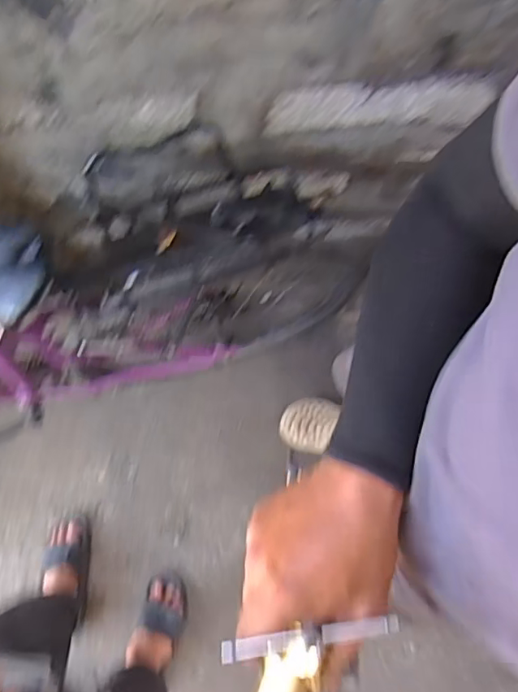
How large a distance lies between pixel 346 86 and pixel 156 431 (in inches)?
41.85

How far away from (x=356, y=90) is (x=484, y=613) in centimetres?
57.7

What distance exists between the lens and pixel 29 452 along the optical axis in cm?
138.9

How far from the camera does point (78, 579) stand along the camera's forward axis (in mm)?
1302

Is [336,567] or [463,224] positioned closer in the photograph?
[336,567]

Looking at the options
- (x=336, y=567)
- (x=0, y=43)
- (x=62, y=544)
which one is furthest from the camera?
(x=62, y=544)

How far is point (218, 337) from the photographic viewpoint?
1160 mm

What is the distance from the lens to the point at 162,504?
4.743ft

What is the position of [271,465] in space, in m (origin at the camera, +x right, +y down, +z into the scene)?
(0.036, 0.332, 1.513)

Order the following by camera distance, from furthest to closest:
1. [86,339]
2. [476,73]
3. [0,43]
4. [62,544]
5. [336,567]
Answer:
[62,544] → [86,339] → [476,73] → [0,43] → [336,567]

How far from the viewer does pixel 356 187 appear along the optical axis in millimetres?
894

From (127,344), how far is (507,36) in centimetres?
70.9

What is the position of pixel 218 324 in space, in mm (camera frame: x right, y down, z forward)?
(-84, -45, 1141)

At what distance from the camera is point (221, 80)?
0.634 meters

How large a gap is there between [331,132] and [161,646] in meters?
1.212

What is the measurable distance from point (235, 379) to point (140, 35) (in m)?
1.067

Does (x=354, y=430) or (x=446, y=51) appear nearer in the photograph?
(x=354, y=430)

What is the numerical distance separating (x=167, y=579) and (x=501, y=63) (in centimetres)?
129.0

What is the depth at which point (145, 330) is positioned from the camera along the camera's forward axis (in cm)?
97.4

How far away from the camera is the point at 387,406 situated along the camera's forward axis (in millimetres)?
371

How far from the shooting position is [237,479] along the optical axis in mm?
1478

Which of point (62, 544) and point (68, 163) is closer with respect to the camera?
point (68, 163)

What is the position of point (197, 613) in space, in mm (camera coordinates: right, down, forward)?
(-153, 674, 1386)
